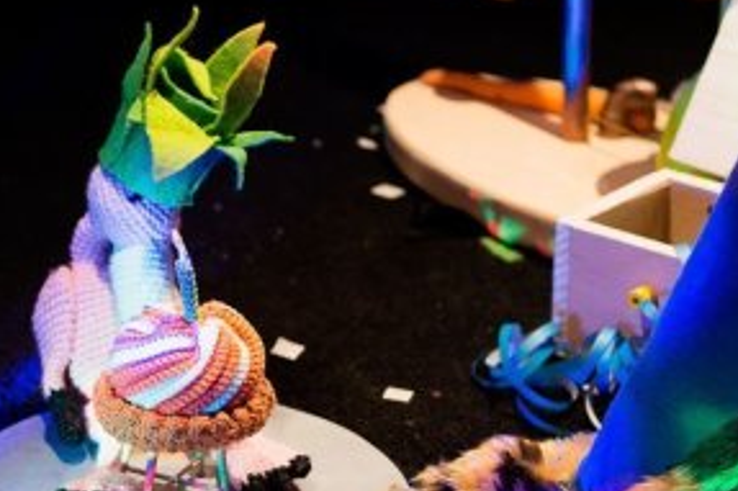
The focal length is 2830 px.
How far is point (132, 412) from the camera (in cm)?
147.4
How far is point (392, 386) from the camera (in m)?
1.73
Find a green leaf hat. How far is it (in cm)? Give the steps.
Pixel: (186, 114)
Opposite edges: (127, 188), (261, 24)
Size in the image = sqrt((261 - 127)**2 + (188 - 24)**2) = 212 px
Actual size ~ 11.0 cm
Distance = focal length * actual size / size in the image = 2830 * 11.0 / 212 = 146.8 cm
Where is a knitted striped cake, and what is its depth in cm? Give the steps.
Pixel: (183, 381)
Opposite edges: (93, 397), (263, 368)
Size in the image = sqrt((263 - 93)**2 + (397 - 368)**2) = 172 px
Actual size ~ 8.9 cm
Distance = focal length * actual size / size in the image = 2830 * 8.9 / 172 = 146.4 cm
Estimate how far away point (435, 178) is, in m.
2.01
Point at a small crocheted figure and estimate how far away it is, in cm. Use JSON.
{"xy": [153, 296], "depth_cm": 149.8}
